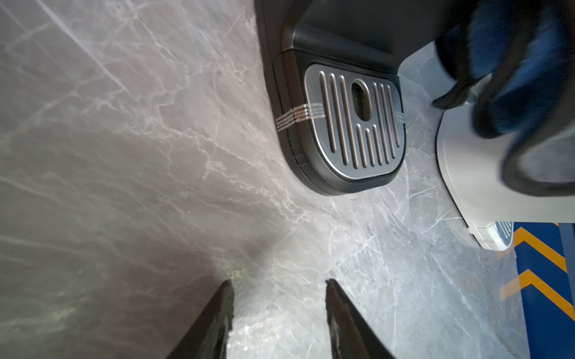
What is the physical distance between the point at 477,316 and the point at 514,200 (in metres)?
0.153

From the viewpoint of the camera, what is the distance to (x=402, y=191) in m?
0.202

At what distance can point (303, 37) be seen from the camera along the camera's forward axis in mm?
116

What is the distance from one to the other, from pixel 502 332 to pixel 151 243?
0.485 meters

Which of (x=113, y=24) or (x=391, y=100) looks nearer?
(x=113, y=24)

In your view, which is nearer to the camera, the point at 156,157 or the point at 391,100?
the point at 156,157

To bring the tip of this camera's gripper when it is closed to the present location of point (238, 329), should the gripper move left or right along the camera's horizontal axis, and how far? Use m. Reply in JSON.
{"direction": "left", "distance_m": 0.023}

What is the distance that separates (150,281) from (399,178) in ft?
0.701

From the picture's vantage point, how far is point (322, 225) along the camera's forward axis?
0.469 ft

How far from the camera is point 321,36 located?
0.394 ft

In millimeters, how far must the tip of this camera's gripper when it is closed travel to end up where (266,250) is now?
27

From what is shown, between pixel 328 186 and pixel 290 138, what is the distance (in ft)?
0.122

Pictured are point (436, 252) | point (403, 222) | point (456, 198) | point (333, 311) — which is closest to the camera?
point (333, 311)

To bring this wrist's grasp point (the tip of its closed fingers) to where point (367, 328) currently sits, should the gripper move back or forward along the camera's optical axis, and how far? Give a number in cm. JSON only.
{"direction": "back", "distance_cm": 2.9}

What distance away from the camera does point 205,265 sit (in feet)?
0.330

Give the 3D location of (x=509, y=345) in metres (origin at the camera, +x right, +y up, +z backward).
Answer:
(0.355, -0.245, -0.312)

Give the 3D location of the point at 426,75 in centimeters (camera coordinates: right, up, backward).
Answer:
(18.9, 12.3, -26.1)

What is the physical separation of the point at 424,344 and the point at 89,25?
0.326 meters

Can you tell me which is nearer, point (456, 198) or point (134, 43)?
point (134, 43)

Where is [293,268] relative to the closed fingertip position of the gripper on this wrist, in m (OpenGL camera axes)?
(0.007, -0.004, -0.031)

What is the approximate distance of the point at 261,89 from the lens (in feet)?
0.423

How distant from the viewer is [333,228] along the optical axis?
0.148 meters

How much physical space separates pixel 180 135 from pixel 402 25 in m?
0.148

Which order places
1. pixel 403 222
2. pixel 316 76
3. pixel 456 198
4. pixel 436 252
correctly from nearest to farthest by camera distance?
pixel 316 76, pixel 403 222, pixel 436 252, pixel 456 198

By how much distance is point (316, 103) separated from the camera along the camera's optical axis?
11.8cm

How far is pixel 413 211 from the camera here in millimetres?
209

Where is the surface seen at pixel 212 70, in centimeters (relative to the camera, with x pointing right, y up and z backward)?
(-3.9, 5.6, -11.3)
